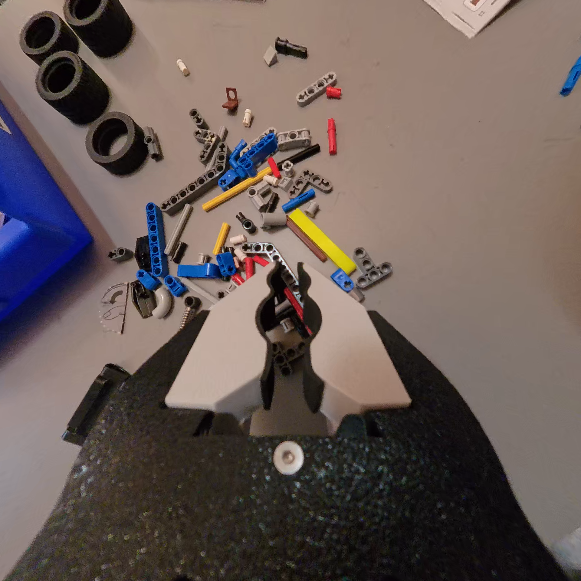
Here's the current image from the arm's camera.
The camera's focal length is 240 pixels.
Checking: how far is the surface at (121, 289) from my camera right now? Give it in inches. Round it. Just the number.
7
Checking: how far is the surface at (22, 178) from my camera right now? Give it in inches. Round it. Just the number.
6
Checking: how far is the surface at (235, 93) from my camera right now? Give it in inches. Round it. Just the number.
7
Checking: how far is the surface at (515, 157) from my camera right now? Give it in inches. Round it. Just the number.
6
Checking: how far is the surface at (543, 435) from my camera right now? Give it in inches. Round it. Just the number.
5
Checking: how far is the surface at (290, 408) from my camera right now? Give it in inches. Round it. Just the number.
6
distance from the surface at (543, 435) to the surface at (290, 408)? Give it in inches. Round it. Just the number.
5
